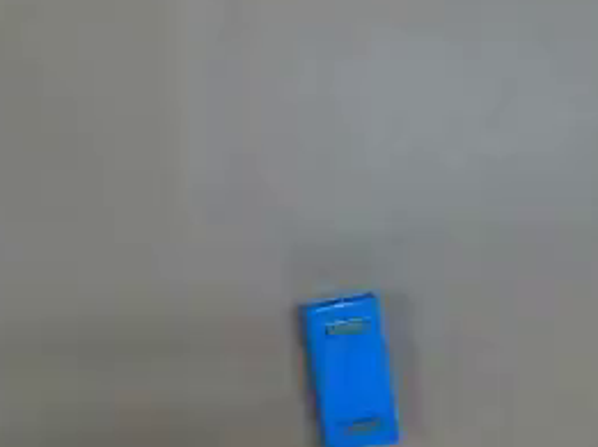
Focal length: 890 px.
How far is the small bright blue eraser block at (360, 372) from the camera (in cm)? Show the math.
True size ≈ 5.3 cm
Opposite edges: (313, 380), (388, 368)
Size in pixels = sqrt((388 - 313)^2 + (380 - 368)^2) = 76 px
Depth = focal length * true size / size in pixels = 890 * 5.3 / 76 = 62.1 cm
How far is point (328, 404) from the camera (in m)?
0.625
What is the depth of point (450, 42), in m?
0.651
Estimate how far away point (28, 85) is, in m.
0.624
